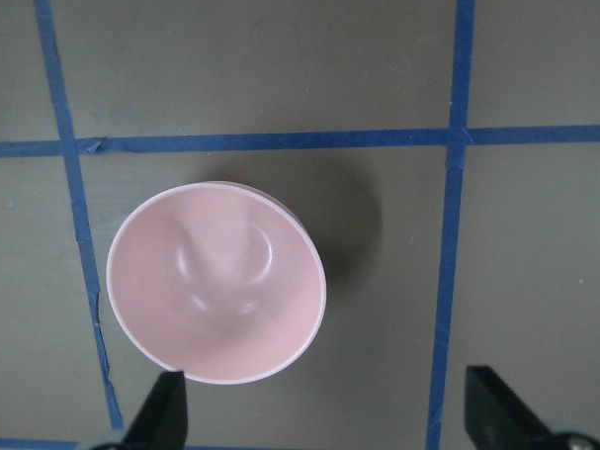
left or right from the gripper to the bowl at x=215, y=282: left
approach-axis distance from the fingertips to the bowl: 13.9 cm
